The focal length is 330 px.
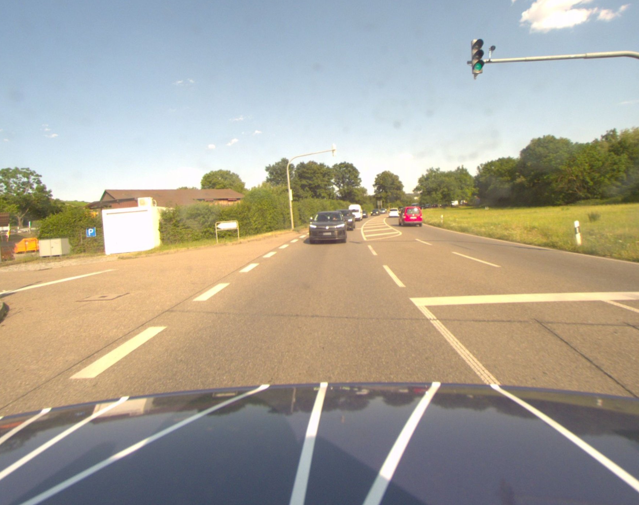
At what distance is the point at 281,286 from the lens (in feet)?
25.7

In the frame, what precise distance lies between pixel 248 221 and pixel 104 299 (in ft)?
56.7

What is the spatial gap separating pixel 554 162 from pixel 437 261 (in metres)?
75.5

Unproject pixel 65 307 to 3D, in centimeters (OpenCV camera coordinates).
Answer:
(-541, 113, 734)

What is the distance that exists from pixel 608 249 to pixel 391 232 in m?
13.9

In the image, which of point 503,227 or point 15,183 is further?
point 15,183

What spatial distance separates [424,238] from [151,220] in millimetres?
17008

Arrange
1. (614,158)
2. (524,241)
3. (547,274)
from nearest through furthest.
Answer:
(547,274)
(524,241)
(614,158)

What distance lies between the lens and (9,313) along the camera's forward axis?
23.3 ft

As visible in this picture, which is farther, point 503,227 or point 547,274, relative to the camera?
point 503,227

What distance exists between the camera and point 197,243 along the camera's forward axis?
71.5 feet

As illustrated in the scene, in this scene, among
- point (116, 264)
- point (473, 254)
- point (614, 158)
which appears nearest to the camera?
point (473, 254)

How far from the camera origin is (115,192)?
50.1 m

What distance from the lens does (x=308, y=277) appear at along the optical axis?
8.90 metres

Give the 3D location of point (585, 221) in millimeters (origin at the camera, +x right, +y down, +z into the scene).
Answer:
(13359, -1594, 16374)

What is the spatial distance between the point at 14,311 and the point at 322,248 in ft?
34.8

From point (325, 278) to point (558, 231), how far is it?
12570mm

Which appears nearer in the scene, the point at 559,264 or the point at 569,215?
the point at 559,264

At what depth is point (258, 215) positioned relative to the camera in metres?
25.7

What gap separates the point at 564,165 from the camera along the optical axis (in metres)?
65.7

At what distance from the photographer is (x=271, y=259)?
12304mm

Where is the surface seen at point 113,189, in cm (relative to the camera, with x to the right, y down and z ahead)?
(-3203, -988, 5127)

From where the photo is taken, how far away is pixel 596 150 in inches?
2534
